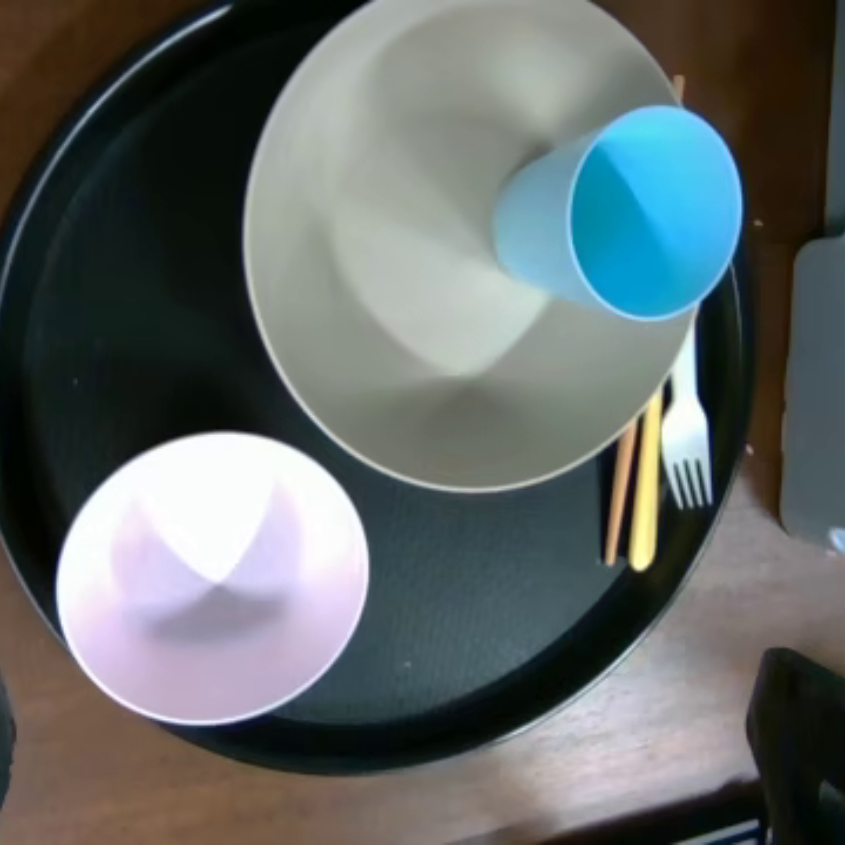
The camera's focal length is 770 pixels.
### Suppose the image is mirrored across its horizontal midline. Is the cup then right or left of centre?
Right

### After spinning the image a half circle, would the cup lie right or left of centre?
Left

